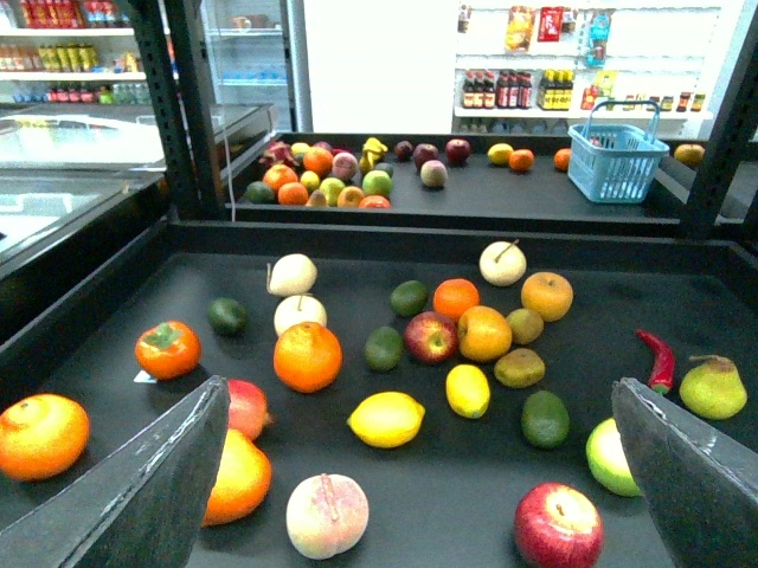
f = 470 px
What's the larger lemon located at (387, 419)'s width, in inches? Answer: Around 3.0 inches across.
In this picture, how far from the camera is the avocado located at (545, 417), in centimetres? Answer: About 61.4 centimetres from the camera.
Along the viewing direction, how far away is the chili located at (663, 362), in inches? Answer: I'd estimate 29.7 inches.
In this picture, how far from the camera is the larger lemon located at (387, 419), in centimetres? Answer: Roughly 59.8 centimetres from the viewpoint.
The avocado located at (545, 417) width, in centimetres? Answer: Around 6.2 centimetres across.
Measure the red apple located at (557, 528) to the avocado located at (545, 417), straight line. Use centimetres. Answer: Straight line: 17.5 centimetres.
